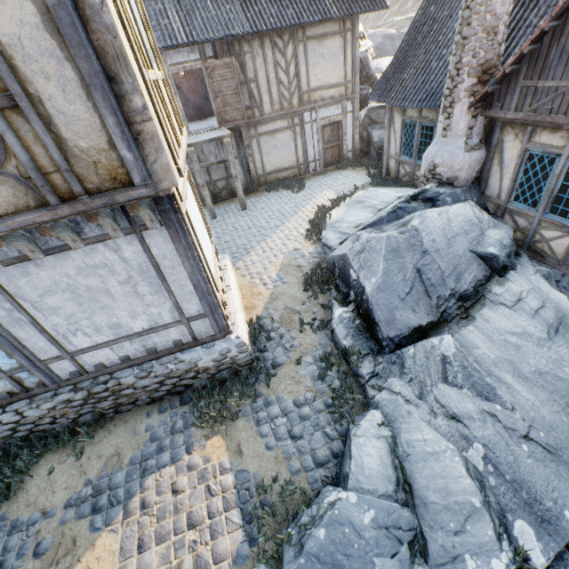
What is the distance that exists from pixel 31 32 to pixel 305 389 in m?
5.63

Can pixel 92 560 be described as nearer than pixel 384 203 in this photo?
Yes

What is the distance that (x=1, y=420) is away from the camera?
16.3ft

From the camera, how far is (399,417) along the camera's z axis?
4562 mm

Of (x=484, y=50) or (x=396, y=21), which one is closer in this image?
(x=484, y=50)

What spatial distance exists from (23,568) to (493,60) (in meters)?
12.6

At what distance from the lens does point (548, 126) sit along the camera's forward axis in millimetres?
5965

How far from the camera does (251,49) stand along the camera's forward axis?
1107cm

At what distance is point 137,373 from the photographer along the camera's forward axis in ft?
17.0

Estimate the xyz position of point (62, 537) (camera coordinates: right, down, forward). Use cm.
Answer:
(-327, 373, 420)

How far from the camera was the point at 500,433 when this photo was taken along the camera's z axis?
407 cm

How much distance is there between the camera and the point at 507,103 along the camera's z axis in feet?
21.1

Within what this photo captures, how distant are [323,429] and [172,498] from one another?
100 inches

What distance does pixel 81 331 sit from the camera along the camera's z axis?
15.1ft

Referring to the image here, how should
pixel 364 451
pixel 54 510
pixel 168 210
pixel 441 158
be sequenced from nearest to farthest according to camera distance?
pixel 168 210 → pixel 364 451 → pixel 54 510 → pixel 441 158

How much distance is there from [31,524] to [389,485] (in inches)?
214

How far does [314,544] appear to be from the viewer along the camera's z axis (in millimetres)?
3395

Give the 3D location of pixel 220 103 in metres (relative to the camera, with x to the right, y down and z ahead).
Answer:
(-2.62, -7.35, 11.55)

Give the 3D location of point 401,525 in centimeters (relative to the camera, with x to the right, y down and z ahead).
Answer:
(144, 296, 349)

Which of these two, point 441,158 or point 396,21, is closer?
point 441,158

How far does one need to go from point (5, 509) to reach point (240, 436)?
154 inches

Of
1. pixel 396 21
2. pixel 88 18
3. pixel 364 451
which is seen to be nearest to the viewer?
pixel 88 18

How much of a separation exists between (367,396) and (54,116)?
5.56 metres
